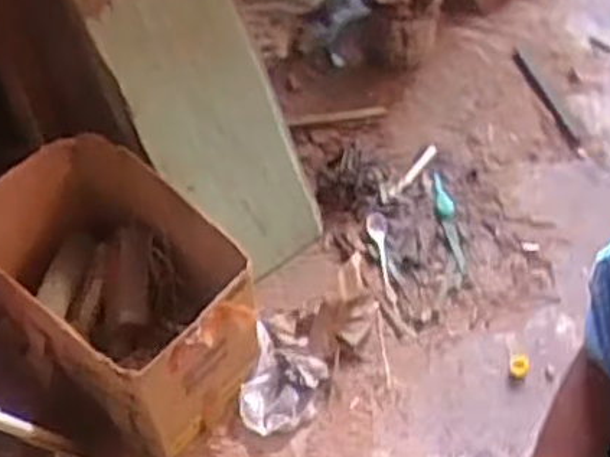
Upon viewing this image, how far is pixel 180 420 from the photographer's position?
58.50 inches

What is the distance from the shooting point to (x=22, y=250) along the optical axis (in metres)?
1.499

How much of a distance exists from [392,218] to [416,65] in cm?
46.2

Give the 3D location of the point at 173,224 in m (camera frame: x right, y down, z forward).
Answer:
(-0.223, -0.007, 1.515)

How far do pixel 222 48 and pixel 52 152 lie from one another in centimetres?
34.1

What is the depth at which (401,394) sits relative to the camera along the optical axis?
161.9 centimetres

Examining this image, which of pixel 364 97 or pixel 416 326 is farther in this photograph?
pixel 364 97

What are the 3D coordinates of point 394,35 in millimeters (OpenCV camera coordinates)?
(201, -436, 2038)

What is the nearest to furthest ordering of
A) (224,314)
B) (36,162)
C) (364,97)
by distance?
1. (224,314)
2. (36,162)
3. (364,97)

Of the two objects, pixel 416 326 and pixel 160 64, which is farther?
pixel 416 326

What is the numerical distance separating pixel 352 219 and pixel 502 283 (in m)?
0.316

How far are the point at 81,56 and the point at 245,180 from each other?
0.368m

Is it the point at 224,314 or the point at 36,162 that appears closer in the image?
the point at 224,314

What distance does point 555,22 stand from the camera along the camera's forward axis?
226.0 centimetres

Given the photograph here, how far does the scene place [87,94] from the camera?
159.5 cm

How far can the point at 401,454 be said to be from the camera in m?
1.550

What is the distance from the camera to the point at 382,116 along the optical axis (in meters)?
2.009

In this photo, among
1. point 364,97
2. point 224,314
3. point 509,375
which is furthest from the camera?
point 364,97

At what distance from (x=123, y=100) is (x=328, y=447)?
2.262 feet

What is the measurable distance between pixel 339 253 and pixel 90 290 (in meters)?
0.494

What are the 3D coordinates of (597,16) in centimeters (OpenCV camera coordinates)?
(73.6, -53.4, 229.3)

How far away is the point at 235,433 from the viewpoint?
1562 mm

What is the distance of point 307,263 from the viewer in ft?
5.811
